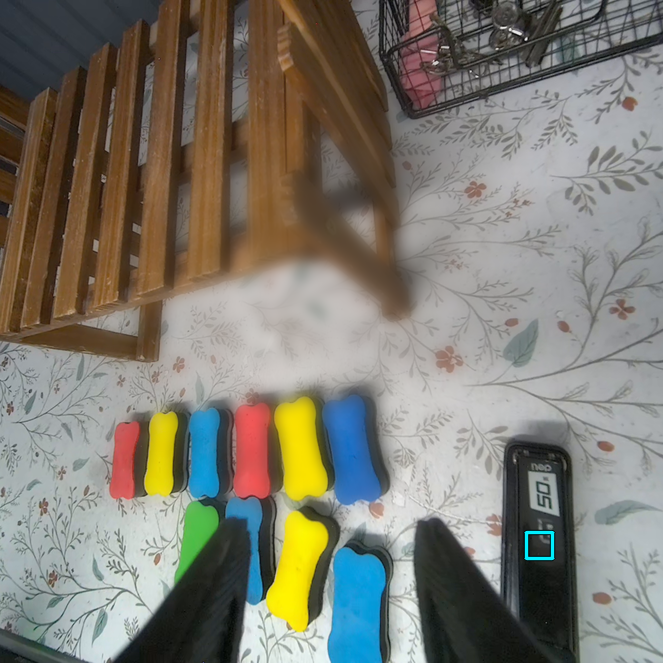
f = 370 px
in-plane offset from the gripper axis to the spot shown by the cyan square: right by 0.107 m and down by 0.096 m
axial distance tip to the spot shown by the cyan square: 0.064 m
